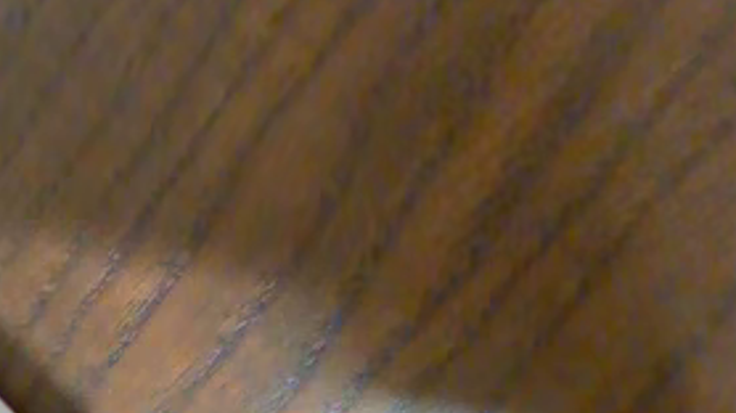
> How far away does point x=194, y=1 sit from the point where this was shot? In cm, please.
9.8 cm
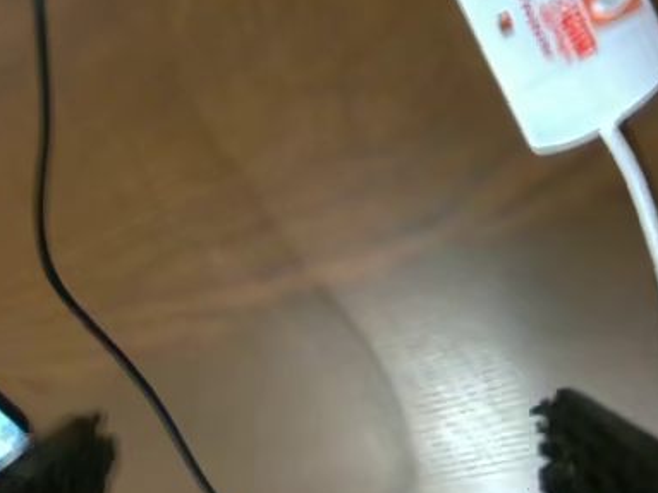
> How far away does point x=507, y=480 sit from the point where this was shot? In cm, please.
33.1 cm
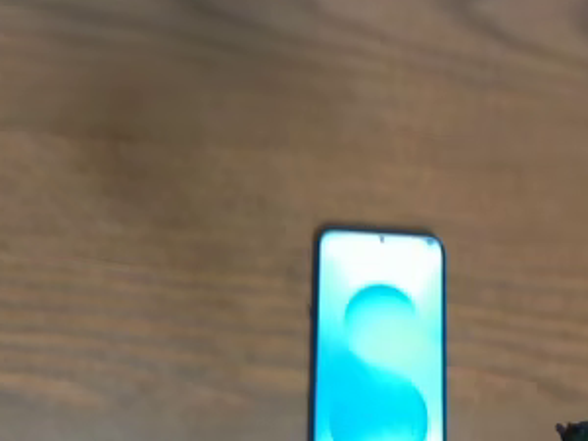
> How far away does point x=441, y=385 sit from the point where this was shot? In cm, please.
35.6 cm
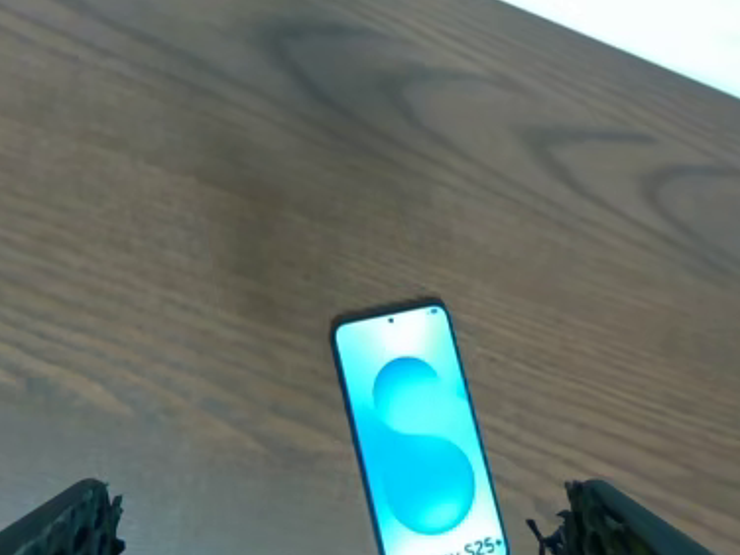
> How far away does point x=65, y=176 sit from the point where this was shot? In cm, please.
35.6 cm
